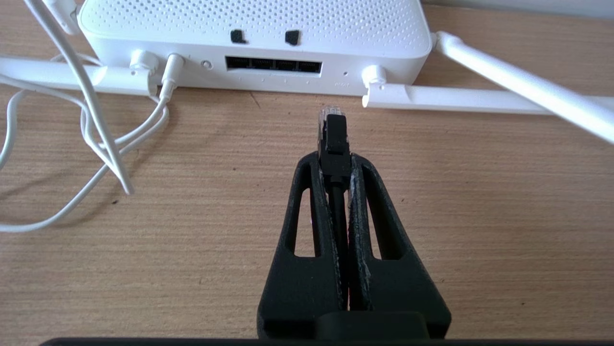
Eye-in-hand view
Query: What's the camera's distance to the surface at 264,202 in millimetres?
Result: 158 millimetres
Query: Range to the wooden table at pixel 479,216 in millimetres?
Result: 161 millimetres
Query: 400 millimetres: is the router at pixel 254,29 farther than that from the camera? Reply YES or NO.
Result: NO
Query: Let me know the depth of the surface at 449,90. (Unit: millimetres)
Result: 175 millimetres
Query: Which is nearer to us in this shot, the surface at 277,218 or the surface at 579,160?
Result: The surface at 277,218
